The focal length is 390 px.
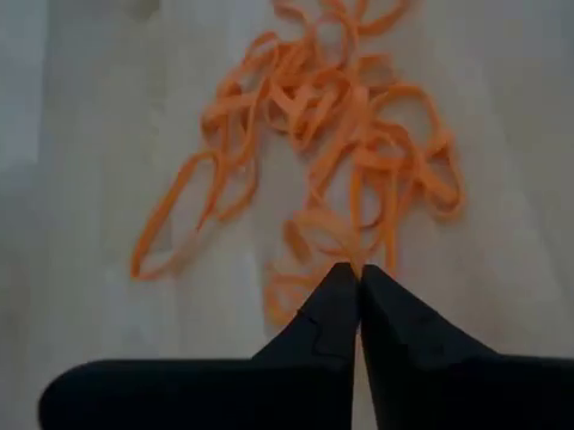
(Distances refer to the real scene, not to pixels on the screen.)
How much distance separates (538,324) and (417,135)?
100mm

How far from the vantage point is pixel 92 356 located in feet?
0.651

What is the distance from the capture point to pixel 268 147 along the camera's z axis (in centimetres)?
20.6

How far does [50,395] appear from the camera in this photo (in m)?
0.039

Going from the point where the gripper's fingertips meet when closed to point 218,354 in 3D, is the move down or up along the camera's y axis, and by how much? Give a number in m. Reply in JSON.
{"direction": "down", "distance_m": 0.046}

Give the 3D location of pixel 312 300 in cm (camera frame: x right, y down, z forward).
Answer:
(0.5, 1.8, 8.0)

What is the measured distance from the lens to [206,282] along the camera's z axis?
195mm

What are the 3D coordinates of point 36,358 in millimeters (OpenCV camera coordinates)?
(-127, 73, 206)

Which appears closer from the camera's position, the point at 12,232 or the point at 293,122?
the point at 293,122

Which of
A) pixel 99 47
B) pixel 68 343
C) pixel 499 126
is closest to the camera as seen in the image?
pixel 499 126

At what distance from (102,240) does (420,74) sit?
191 mm

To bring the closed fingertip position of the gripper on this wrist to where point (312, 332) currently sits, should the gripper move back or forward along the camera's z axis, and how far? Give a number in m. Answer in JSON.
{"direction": "back", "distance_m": 0.041}

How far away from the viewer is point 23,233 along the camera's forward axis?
0.758ft

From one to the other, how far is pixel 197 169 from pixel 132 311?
0.080m

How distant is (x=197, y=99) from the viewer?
22.8 cm

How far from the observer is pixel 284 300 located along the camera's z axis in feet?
0.598

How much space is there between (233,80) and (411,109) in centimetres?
9.9

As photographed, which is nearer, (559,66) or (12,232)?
(559,66)

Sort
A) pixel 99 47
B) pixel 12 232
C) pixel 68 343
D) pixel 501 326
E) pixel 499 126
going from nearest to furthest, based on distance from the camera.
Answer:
1. pixel 501 326
2. pixel 499 126
3. pixel 68 343
4. pixel 12 232
5. pixel 99 47

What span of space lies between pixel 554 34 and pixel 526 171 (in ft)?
0.255

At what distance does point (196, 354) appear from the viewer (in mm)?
186

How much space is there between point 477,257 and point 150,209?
167mm

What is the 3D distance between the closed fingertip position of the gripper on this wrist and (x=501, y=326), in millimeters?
91

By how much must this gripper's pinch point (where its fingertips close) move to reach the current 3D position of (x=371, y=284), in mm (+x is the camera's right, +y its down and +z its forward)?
(0, -3, -21)

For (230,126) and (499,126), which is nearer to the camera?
(499,126)

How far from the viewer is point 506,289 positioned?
160 mm

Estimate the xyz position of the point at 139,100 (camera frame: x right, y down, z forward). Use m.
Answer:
(-0.088, -0.068, 0.239)
